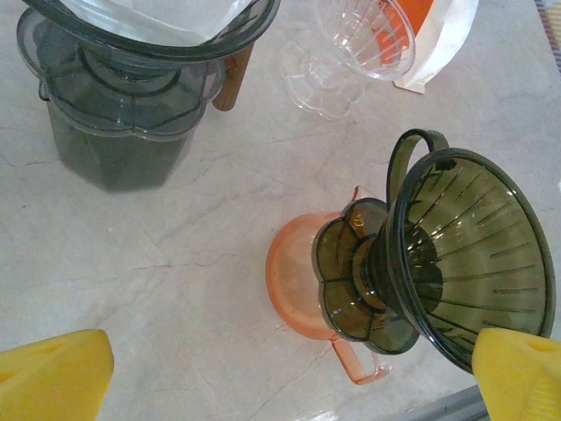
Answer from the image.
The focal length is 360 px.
If the dripper at (470, 257) slides right in the image, does the sideways gap between it and the cup at (293, 289) get smaller?
a: no
b: yes
Answer: a: no
Suppose a caption reads 'the dripper at (470, 257) appears on the right side of the cup at (293, 289)'. Is the caption correct?
a: no
b: yes
Answer: b: yes
